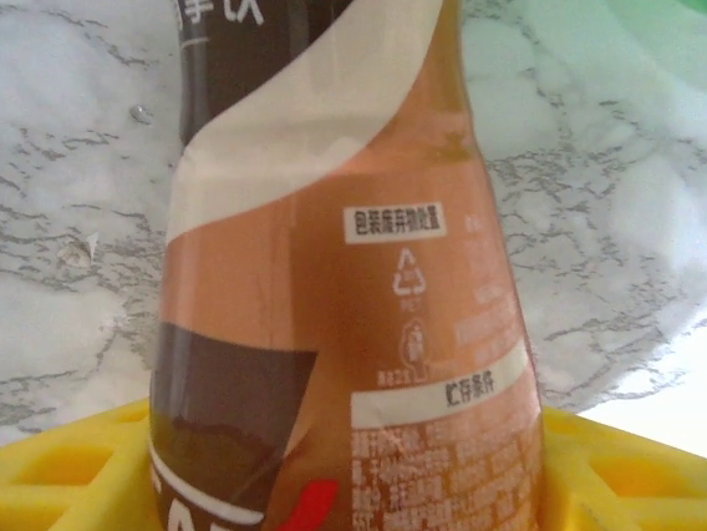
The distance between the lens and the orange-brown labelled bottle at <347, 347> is 0.055 metres.
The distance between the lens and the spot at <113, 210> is 0.095 metres.
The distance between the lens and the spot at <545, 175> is 0.107 metres.
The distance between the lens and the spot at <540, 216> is 0.110 metres.
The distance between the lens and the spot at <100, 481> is 0.061 metres.
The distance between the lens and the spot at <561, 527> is 0.065 metres.
